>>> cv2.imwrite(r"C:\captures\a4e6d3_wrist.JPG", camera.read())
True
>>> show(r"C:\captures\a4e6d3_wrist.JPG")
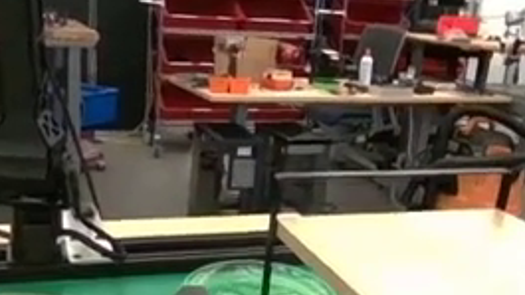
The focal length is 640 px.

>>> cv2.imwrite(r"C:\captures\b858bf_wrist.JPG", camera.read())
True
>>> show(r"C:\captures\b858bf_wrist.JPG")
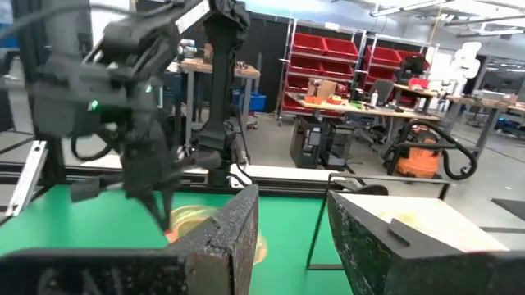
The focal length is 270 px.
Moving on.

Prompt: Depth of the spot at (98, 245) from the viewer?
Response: Approximately 42 cm.

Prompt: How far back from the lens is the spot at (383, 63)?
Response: Approximately 374 cm.

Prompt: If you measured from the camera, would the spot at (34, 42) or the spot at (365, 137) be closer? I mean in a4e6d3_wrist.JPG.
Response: The spot at (34, 42).

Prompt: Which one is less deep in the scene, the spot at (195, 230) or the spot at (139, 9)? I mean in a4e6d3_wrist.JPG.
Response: The spot at (195, 230).

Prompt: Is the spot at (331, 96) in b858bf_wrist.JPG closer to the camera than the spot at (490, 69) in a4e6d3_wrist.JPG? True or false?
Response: True.

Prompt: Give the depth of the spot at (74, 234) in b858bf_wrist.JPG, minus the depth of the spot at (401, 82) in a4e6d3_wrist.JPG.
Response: -320 cm.

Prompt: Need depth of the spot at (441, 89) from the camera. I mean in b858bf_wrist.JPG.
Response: Approximately 294 cm.

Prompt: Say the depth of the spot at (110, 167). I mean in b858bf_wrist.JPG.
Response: Approximately 63 cm.

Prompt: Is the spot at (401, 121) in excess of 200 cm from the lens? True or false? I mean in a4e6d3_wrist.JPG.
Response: True.

